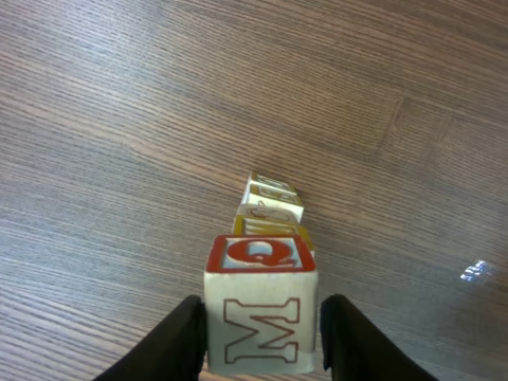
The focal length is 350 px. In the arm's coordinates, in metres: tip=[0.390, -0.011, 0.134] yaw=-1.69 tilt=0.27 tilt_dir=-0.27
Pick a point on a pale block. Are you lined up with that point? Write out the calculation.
Pale block: pixel (264, 196)
Spot straight below the gripper: (264, 313)
Offset right in the picture ≈ 0.002 m
Offset up in the picture ≈ 0.014 m
Picture right, in the arm's axes = (cos(yaw), sin(yaw)) = (cos(-1.69), sin(-1.69)) = (-0.119, -0.993)
Picture up, in the arm's axes = (-sin(yaw), cos(yaw)) = (0.993, -0.119)
Move = offset right × picture right + offset up × picture up = 0.002 × (-0.119, -0.993) + 0.014 × (0.993, -0.119) = (0.014, -0.004) m
Target = tip + move = (0.390, -0.011) + (0.014, -0.004) = (0.404, -0.015) m
Distance to move = √(0.014² + (-0.004)²) = 0.015 m
Lined up (within 0.02 m)? 0.015 < 0.02, so yes
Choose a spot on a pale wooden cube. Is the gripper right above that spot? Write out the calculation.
Pale wooden cube: pixel (261, 269)
Spot straight below the gripper: (264, 313)
Offset right in the picture ≈ -0.001 m
Offset up in the picture ≈ 0.014 m
Picture right, in the arm's axes = (cos(yaw), sin(yaw)) = (cos(-1.69), sin(-1.69)) = (-0.119, -0.993)
Picture up, in the arm's axes = (-sin(yaw), cos(yaw)) = (0.993, -0.119)
Move = offset right × picture right + offset up × picture up = -0.001 × (-0.119, -0.993) + 0.014 × (0.993, -0.119) = (0.014, -0.001) m
Target = tip + move = (0.390, -0.011) + (0.014, -0.001) = (0.404, -0.012) m
Distance to move = √(0.014² + (-0.001)²) = 0.014 m
Lined up (within 0.02 m)? 0.014 < 0.02, so yes
